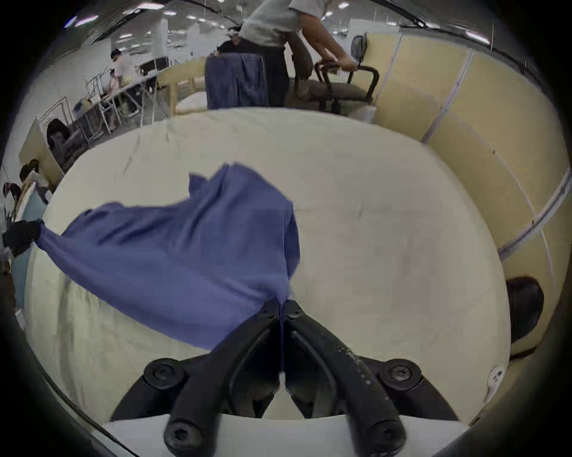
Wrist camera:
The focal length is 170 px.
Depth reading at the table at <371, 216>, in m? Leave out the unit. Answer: 0.280
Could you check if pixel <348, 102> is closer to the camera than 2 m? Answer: yes
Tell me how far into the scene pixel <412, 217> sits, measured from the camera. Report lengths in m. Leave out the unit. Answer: 0.295
